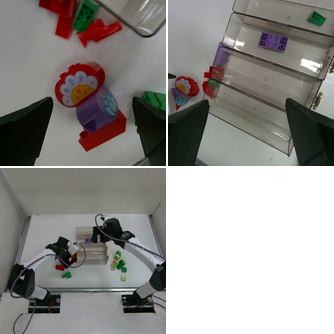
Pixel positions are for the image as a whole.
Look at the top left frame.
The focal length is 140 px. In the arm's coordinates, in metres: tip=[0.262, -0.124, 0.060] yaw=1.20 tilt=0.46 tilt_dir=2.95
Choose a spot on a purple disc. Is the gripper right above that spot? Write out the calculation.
Purple disc: pixel (96, 110)
Where the gripper would land: (91, 98)
Offset right in the image ≈ 0.006 m
Offset up in the image ≈ -0.008 m
Image right, in the arm's axes = (cos(yaw), sin(yaw)) = (cos(1.20), sin(1.20)) = (0.362, 0.932)
Image up, in the arm's axes = (-sin(yaw), cos(yaw)) = (-0.932, 0.362)
Move = offset right · image right + offset up · image up = 0.006 · (0.362, 0.932) + (-0.008) · (-0.932, 0.362) = (0.010, 0.003) m
Target = tip + move = (0.262, -0.124) + (0.010, 0.003) = (0.272, -0.121) m
Length of the move = √(0.010² + 0.003²) = 0.010 m
Lined up (within 0.02 m)? 0.010 < 0.02, so yes
